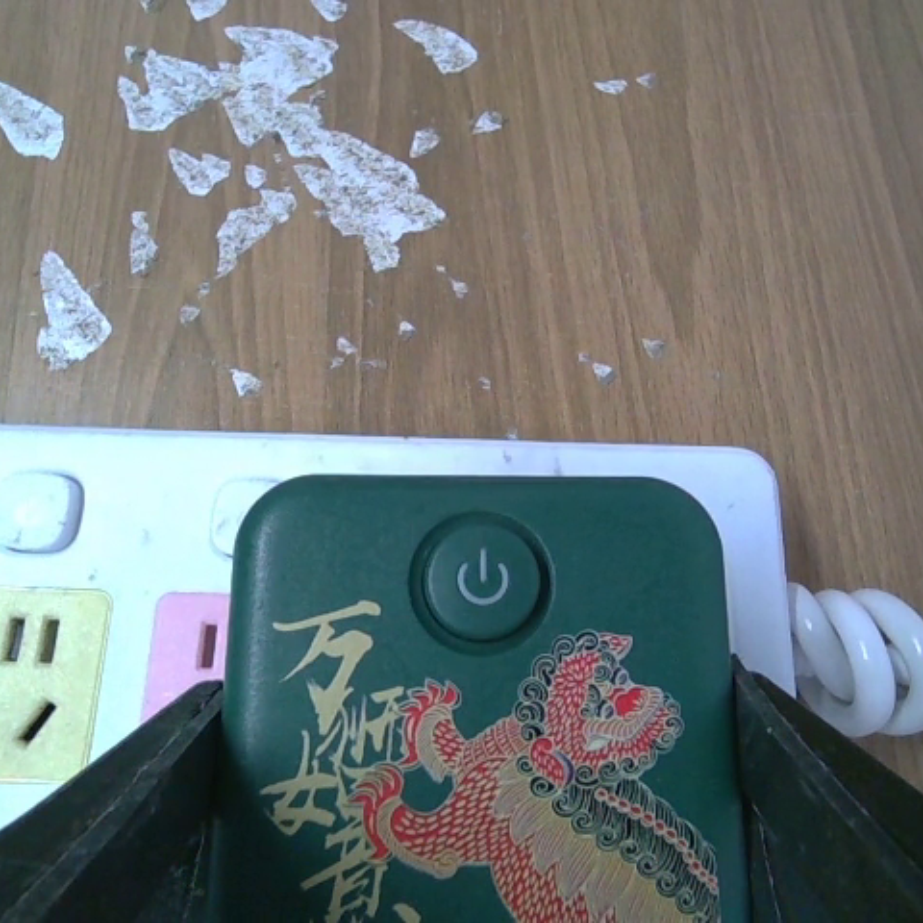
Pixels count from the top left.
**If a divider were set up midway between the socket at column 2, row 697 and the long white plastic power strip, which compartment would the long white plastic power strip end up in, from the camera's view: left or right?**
Right

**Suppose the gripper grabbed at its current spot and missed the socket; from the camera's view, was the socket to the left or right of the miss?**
Left

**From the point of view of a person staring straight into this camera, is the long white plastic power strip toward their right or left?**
Right

